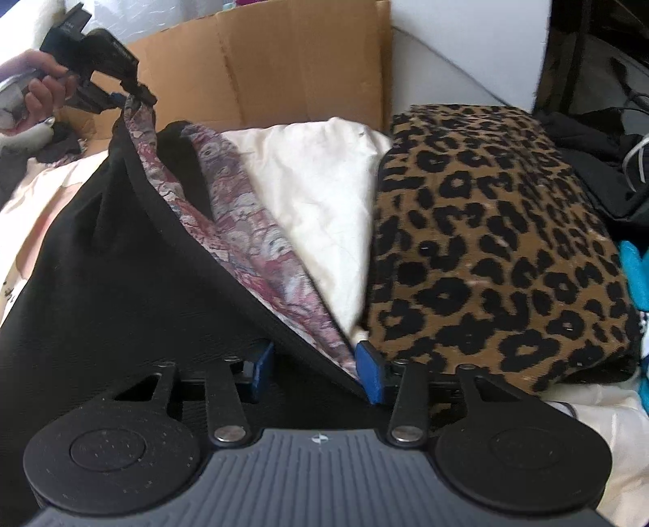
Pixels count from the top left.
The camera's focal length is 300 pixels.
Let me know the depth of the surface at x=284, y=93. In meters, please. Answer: ~0.38 m.
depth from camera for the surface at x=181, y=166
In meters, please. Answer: ~0.33 m.
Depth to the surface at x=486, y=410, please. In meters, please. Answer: ~0.06 m.
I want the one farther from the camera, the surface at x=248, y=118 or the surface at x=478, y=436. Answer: The surface at x=248, y=118.
